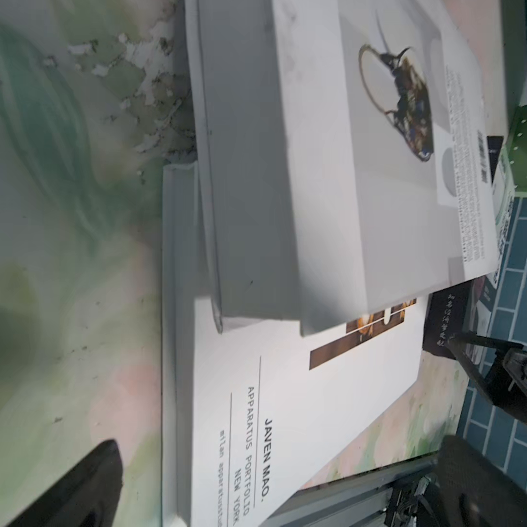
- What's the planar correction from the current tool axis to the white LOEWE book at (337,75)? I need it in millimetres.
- Right: 23 mm and up: 92 mm.
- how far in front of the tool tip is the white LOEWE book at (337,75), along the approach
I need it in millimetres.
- 69 mm.
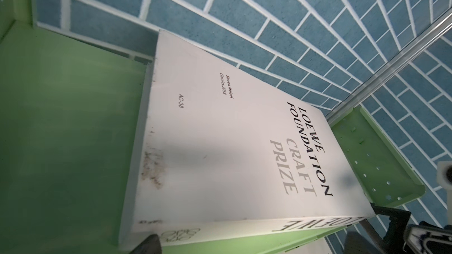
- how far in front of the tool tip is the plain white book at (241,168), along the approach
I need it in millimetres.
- 61 mm.
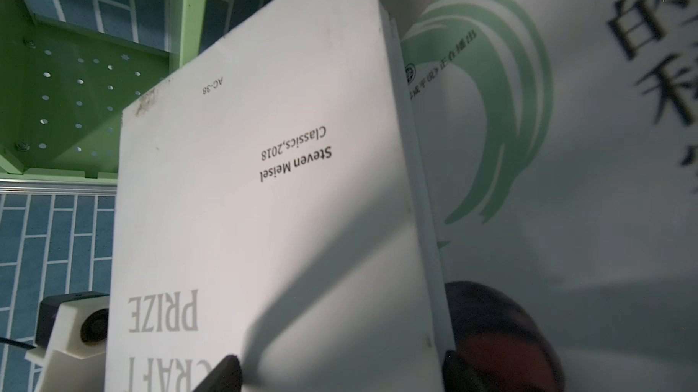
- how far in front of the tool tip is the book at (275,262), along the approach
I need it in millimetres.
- 15 mm.
